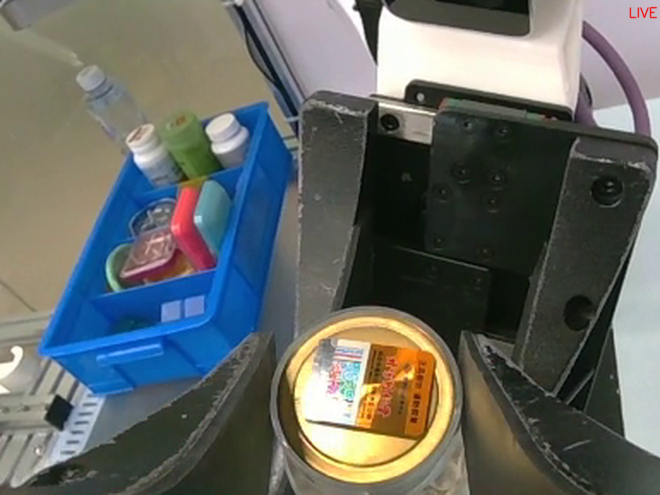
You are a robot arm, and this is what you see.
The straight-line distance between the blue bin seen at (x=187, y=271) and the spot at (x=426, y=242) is 53.2 cm.
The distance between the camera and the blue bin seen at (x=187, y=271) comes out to 71.4 cm.
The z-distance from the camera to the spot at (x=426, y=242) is 21.4 cm.
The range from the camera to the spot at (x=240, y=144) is 81.9 cm.
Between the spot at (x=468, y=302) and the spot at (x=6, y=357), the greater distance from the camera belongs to the spot at (x=6, y=357).
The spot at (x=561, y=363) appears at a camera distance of 18.0 cm.
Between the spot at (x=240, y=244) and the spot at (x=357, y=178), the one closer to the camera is the spot at (x=357, y=178).
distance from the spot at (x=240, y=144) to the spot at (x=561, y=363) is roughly 68.0 cm
